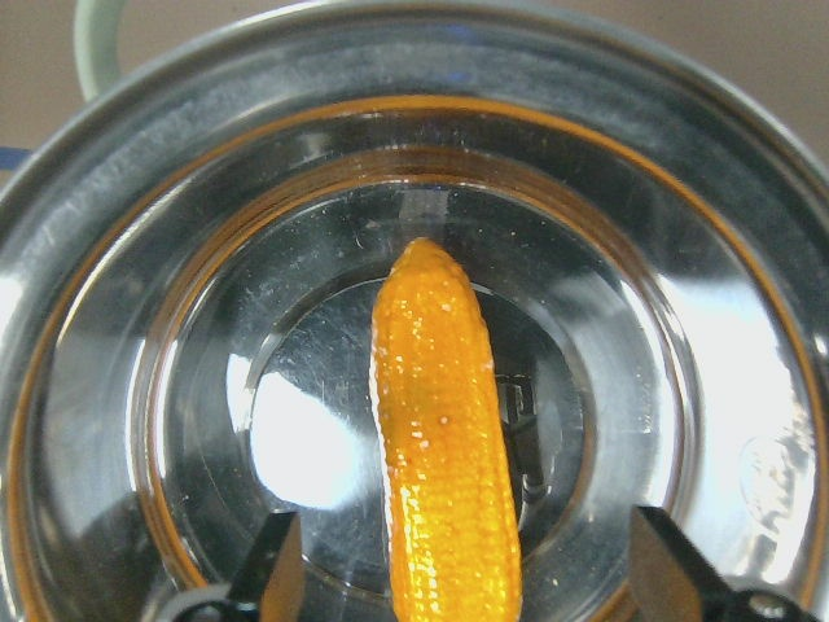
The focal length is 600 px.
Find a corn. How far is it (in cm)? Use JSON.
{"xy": [450, 512], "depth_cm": 18.0}
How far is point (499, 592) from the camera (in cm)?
18.3
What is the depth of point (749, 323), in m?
0.168
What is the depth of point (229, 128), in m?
0.145
